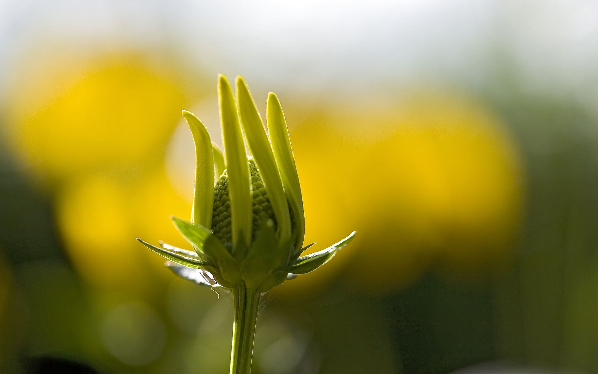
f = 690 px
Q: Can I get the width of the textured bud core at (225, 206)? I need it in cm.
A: Approximately 1.1 cm
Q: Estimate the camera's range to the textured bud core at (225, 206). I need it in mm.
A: Approximately 105 mm
